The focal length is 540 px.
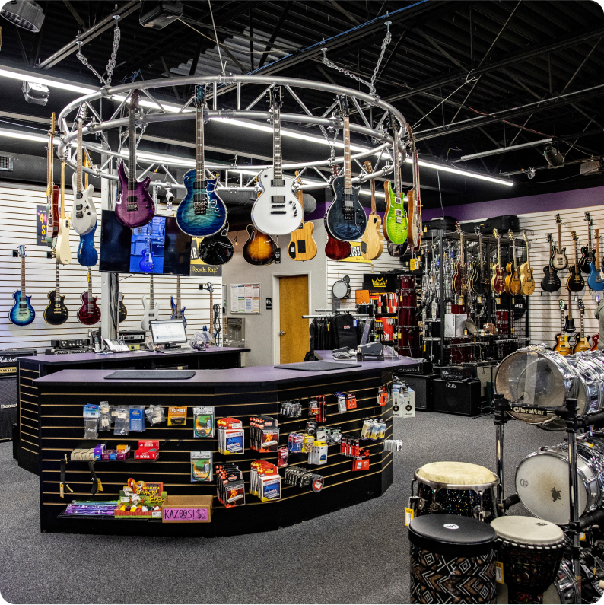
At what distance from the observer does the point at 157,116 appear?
14.3 feet

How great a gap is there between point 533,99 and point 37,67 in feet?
19.6

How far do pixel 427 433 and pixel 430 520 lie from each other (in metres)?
4.39

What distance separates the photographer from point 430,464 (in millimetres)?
2828

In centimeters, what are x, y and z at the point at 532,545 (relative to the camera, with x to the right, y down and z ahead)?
(99, 104, 229)

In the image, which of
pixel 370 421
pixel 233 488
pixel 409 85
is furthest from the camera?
pixel 409 85

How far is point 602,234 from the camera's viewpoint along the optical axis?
9.01 meters

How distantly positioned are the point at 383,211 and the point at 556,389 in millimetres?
8911

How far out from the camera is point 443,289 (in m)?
8.18

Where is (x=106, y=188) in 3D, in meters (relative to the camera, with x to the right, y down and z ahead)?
(-2.22, -1.29, 6.07)

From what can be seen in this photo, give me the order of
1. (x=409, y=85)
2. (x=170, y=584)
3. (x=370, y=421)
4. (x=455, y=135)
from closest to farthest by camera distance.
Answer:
(x=170, y=584) → (x=370, y=421) → (x=409, y=85) → (x=455, y=135)

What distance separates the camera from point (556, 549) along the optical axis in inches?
90.5

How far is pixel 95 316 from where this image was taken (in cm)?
750

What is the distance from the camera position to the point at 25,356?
5.89 meters

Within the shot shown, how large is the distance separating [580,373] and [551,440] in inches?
148

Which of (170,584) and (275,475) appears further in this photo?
(275,475)

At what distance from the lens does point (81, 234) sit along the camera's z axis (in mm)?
5141

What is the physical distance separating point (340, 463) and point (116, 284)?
3367mm

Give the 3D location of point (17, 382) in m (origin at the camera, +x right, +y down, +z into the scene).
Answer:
(-2.98, 0.84, 5.62)

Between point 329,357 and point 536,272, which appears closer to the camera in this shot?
point 329,357

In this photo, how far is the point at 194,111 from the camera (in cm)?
432

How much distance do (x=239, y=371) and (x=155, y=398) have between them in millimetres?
684

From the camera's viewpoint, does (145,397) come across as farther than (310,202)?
No
